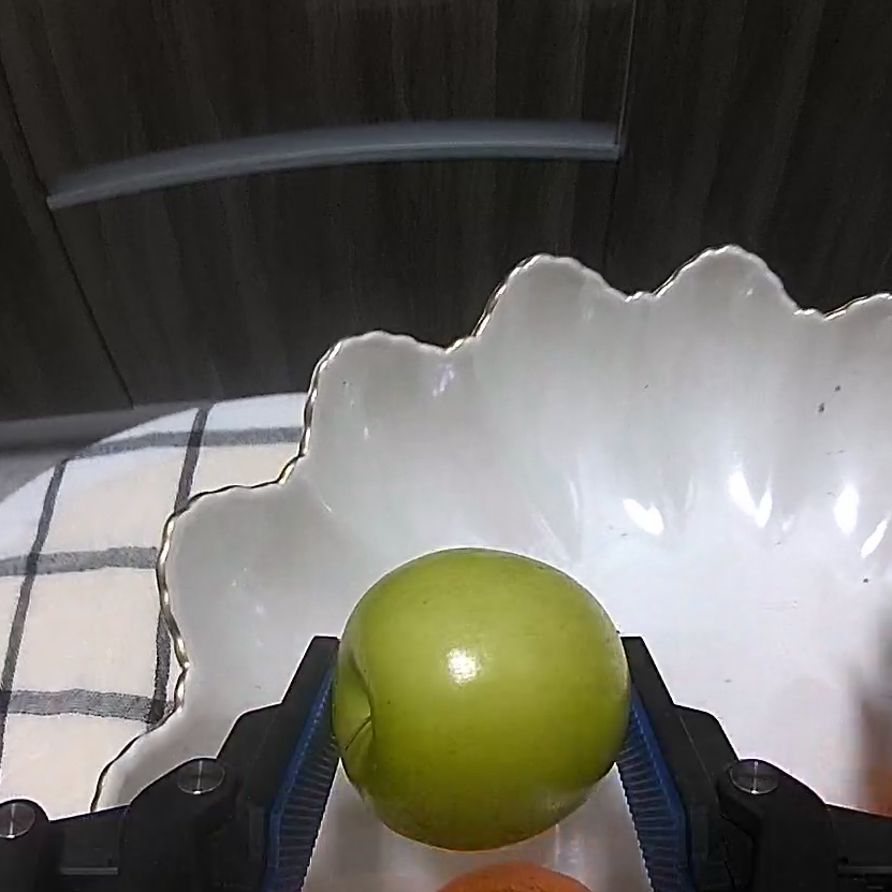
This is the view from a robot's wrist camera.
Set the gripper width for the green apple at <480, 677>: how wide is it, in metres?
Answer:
0.042 metres
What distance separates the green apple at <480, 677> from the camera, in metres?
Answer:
0.082 metres
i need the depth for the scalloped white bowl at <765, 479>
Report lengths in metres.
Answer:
0.207 metres
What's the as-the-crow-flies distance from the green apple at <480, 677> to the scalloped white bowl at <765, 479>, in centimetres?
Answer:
16.0 centimetres
